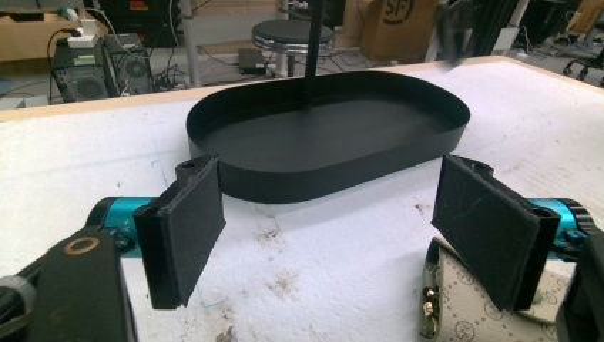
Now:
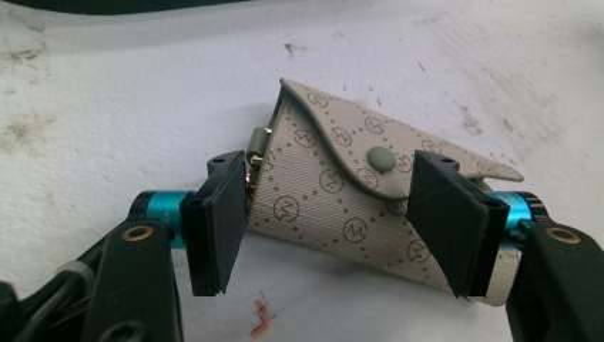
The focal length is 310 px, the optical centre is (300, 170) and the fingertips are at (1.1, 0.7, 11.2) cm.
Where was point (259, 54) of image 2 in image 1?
[401, 215]
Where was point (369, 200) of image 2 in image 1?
[528, 326]
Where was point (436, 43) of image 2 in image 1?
[526, 186]
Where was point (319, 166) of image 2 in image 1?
[481, 298]
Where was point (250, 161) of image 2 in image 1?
[426, 294]
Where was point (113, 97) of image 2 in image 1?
[324, 257]
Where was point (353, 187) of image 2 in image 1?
[512, 315]
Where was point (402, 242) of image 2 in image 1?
out of view
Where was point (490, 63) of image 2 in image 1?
[581, 196]
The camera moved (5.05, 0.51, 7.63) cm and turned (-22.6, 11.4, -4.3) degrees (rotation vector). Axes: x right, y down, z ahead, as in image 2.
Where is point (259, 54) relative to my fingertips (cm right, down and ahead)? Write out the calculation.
Same point in image 1: (401, 215)
Lens distortion: small
With the camera's turn undone = (401, 215) rotated by (22.6, -11.4, 4.3) degrees = (338, 96)
Parallax in x = 338 - 259 = 79 px
Pixels from centre = 338 - 300 = 38 px
Depth = (focal length * move right - pixels from centre * move ahead) / parallax = (310 * 5.05 - 38 * 7.63) / 79 = (1565.5 - 289.94) / 79 = 1275.56 / 79 = 16.1 cm
Right of the camera = (x - centre x) * depth / focal length = (259 - 300) * 16.1 / 310 = -2.1 cm
Down from the camera = (y - centre y) * depth / focal length = (54 - 170) * 16.1 / 310 = -6.0 cm
From the fingertips = (right, down, depth) - fingertips = (-2.1, -6.0, 16.1) - (1.1, 0.7, 11.2) = (-3.2, -6.7, 4.9) cm
Would the fingertips close on that exact spot? no
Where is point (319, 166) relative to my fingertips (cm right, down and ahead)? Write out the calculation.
Same point in image 1: (481, 298)
Lens distortion: small
With the camera's turn undone = (481, 298) rotated by (22.6, -11.4, 4.3) degrees = (391, 173)
Parallax in x = 391 - 319 = 72 px
Pixels from centre = 391 - 300 = 91 px
Depth = (focal length * move right - pixels from centre * move ahead) / parallax = (310 * 5.05 - 91 * 7.63) / 72 = (1565.5 - 694.33) / 72 = 871.17 / 72 = 12.1 cm
Right of the camera = (x - centre x) * depth / focal length = (319 - 300) * 12.1 / 310 = 0.7 cm
Down from the camera = (y - centre y) * depth / focal length = (166 - 170) * 12.1 / 310 = -0.2 cm
From the fingertips = (right, down, depth) - fingertips = (0.7, -0.2, 12.1) - (1.1, 0.7, 11.2) = (-0.4, -0.9, 0.9) cm
Would the fingertips close on that exact spot? maybe
